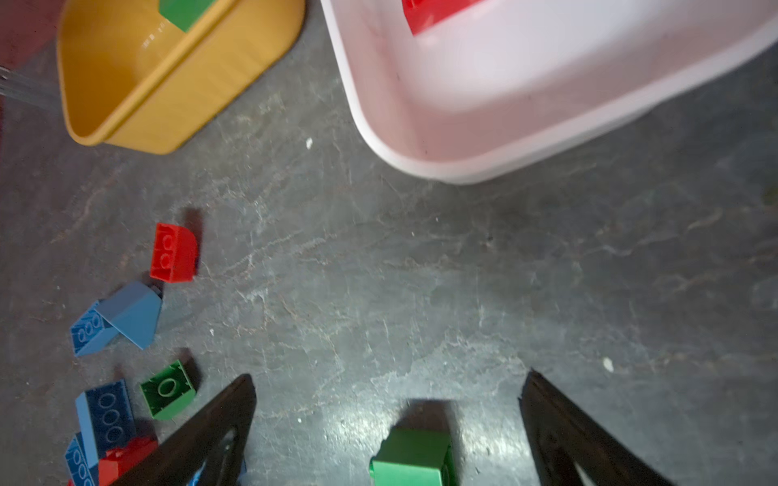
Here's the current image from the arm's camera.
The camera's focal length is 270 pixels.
Were the blue brick at (x=103, y=410) exchanged with an item placed at the very middle of the picture, in which direction, left or right, would the blue brick at (x=103, y=410) be carried?
right
If you spun the picture half a turn, which of the blue brick at (x=103, y=410) or the red oblong plastic brick at (x=174, y=257) would sit higher in the frame?
the blue brick
